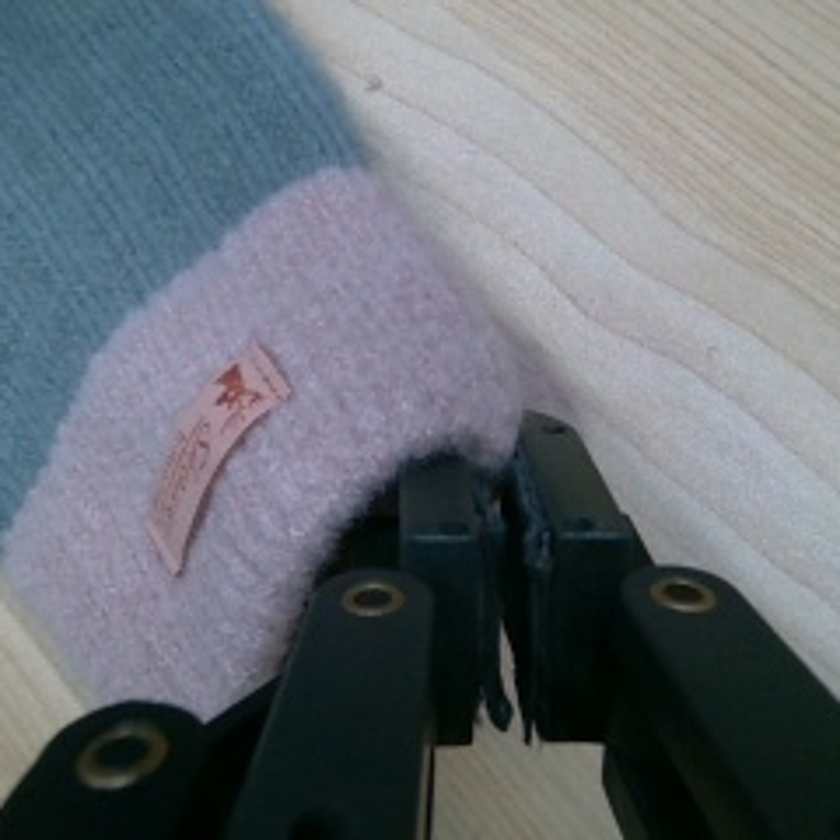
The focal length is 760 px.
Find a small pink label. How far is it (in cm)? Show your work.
Position in the image: (246, 393)
Edges: (155, 536), (267, 355)
Apparent size = √((267 − 155)² + (536 − 355)²) = 213 px
True size ≈ 3.0 cm
Depth = focal length × true size / apparent size = 760 × 3.0 / 213 = 10.7 cm
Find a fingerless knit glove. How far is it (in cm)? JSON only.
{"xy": [89, 155], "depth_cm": 14.9}
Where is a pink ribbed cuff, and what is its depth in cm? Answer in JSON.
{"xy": [323, 288], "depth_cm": 11.6}
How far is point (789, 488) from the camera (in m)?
0.137
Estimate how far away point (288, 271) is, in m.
0.124
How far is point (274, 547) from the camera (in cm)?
9.4
